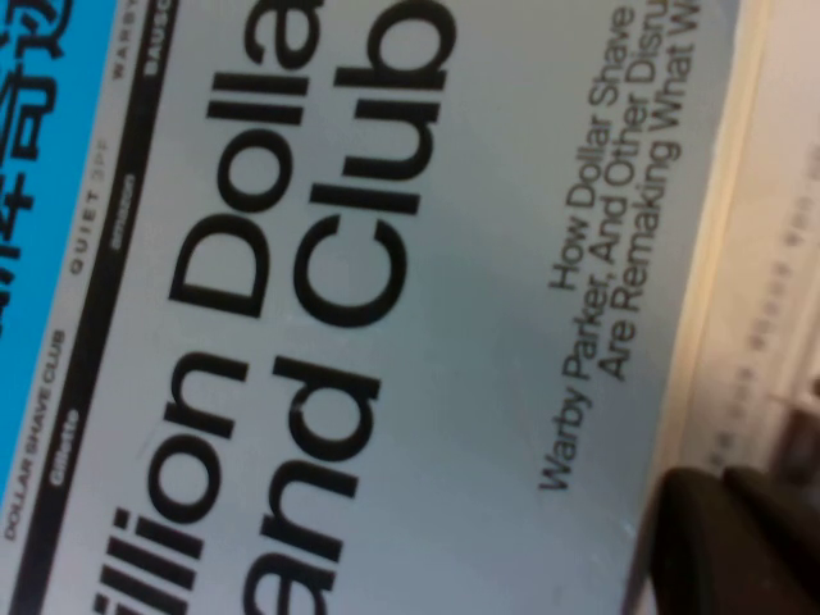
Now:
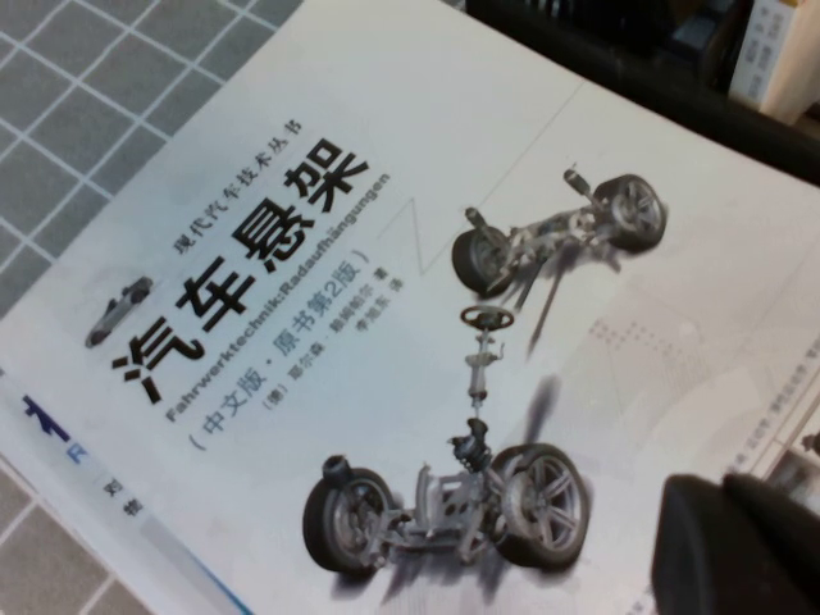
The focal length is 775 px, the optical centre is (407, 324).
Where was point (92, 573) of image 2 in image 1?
out of view
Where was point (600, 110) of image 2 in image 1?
out of view
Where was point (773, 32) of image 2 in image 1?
out of view
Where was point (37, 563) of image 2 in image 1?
out of view
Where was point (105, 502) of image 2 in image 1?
out of view
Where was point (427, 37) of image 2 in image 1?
out of view
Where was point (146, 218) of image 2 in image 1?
out of view
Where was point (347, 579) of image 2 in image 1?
out of view
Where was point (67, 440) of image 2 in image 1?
out of view
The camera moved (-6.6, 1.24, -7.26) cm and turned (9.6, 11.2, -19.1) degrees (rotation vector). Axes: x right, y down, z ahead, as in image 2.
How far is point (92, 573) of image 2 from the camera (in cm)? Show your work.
Match in image 1: out of view, so can't triangulate
Depth ≈ 24.0 cm
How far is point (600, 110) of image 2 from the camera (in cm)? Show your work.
Match in image 1: out of view, so can't triangulate
Depth ≈ 24.9 cm
